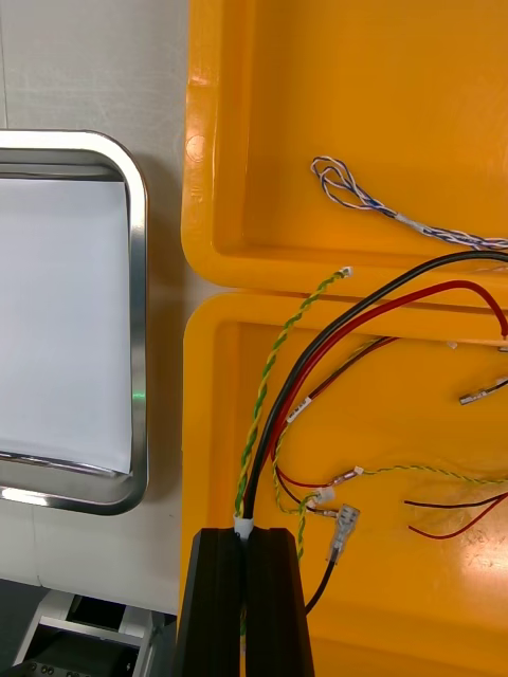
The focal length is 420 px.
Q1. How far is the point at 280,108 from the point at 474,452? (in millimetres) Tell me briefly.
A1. About 252 mm apart.

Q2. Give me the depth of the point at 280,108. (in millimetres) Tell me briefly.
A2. Its depth is about 246 mm.

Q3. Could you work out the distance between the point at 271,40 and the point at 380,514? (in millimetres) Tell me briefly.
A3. I get 316 mm.

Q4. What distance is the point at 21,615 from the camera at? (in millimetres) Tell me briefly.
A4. Around 636 mm.

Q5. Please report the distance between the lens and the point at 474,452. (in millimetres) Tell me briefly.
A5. Roughly 277 mm from the viewpoint.

